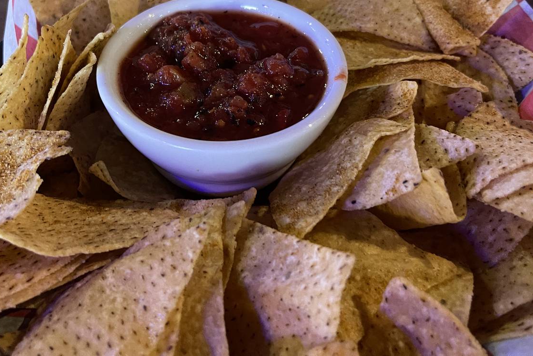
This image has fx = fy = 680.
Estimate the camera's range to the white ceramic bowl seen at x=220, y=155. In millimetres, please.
approx. 220 mm

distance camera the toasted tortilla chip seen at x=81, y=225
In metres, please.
approx. 0.218 m

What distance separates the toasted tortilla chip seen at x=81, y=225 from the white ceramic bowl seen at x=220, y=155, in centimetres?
approx. 5.0 cm

